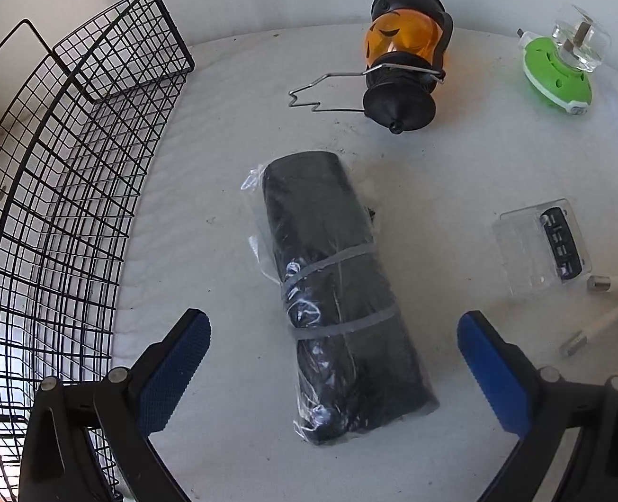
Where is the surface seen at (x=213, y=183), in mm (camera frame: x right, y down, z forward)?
(-57, -39, 164)

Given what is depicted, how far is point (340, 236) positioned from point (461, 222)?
73mm

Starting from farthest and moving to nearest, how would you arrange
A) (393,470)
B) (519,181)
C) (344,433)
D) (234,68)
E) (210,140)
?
(234,68) → (210,140) → (519,181) → (393,470) → (344,433)

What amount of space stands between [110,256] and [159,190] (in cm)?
5.7

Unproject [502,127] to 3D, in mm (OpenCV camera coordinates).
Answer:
(123, -78, 144)

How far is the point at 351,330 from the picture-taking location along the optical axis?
0.090 m

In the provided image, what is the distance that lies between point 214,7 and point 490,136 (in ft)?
0.848

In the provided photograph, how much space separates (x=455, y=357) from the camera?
115mm

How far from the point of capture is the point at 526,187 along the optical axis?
13.0 centimetres

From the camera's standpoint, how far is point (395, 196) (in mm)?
143

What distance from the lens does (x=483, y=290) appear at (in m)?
0.121

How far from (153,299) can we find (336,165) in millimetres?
123

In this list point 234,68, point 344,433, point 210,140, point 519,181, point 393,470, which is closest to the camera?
point 344,433

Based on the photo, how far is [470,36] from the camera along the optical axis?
0.174 metres

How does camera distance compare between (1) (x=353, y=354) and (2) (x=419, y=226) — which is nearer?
(1) (x=353, y=354)

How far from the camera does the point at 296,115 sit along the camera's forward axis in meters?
0.170

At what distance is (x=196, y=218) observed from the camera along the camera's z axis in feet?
0.522

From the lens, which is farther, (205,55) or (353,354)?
(205,55)

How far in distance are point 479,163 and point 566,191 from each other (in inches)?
2.54

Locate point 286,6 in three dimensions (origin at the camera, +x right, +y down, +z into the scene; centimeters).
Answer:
(-2.6, -21.6, 19.2)

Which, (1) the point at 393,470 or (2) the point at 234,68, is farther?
(2) the point at 234,68

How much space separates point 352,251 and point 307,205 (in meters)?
0.024

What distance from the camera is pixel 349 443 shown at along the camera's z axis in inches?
4.41
